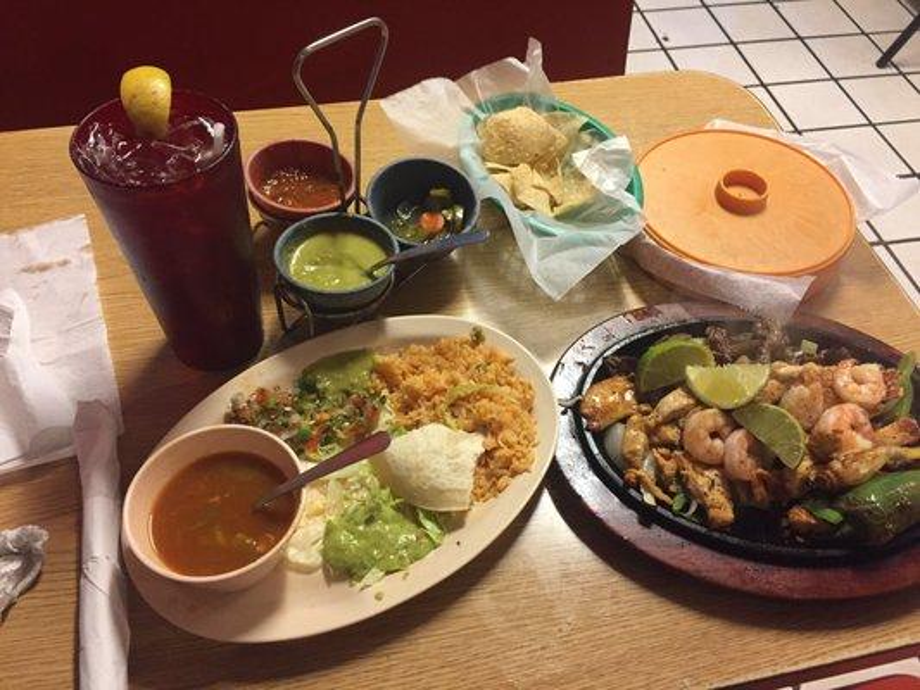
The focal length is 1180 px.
Query: How far does the camera sit from the white oval plate seen at [321, 592]?
[A] 50 centimeters [B] 72 centimeters
Result: [B]
Query: Distance from pixel [94, 232] to the plastic lid seen at [744, 202]?
[A] 51 centimeters [B] 34 centimeters [C] 78 centimeters
Result: [A]
Query: Q: distance between the white oval plate seen at [321, 592] and the cast iron fajita skillet seen at [753, 523]?
[A] 51 centimeters [B] 28 centimeters [C] 15 centimeters [D] 9 centimeters
Result: [B]
Query: Which one is more in the foreground, the plastic lid seen at [744, 202] or the dark red drink seen at [182, 223]?
[A] the plastic lid [B] the dark red drink
Result: [B]
Query: Tell me the distance from the viewpoint to the cast iron fajita skillet seen at [753, 523].
[A] 29 centimeters [B] 124 centimeters [C] 48 centimeters [D] 77 centimeters
Result: [D]
